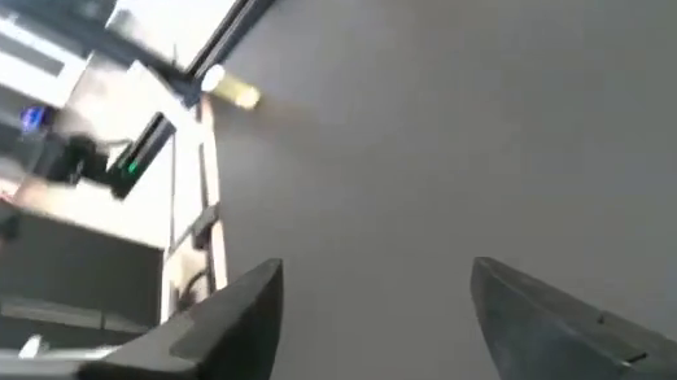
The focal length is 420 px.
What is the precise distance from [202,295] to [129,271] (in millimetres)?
2181

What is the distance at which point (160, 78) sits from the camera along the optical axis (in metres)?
0.638

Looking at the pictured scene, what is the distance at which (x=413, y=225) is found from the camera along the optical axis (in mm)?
286

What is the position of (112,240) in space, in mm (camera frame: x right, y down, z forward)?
(-1296, 290, 2374)

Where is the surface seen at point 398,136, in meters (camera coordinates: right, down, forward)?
(0.046, -0.041, 0.325)

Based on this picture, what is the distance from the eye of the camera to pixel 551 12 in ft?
0.872

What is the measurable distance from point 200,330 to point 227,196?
0.441m

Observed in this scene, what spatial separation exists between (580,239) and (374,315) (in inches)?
5.37

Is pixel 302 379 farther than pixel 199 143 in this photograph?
No

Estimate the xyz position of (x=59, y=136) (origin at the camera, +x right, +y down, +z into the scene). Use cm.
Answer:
(-46.1, -8.7, 68.6)

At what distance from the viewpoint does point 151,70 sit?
24.72 inches

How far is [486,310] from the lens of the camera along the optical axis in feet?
0.314

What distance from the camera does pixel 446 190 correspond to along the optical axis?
0.908ft

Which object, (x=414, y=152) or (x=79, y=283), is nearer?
(x=414, y=152)

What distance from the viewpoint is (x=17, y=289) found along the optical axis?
186.2 centimetres

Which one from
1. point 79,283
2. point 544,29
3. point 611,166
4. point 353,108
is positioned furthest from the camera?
point 79,283

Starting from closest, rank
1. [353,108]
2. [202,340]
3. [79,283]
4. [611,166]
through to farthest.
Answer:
[202,340], [611,166], [353,108], [79,283]

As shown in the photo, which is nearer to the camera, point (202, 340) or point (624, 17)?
point (202, 340)

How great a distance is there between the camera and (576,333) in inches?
2.59

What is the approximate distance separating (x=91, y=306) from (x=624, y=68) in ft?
7.840

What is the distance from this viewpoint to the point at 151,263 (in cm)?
247.0

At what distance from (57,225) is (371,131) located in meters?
2.394

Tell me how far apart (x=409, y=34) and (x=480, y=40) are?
0.249ft
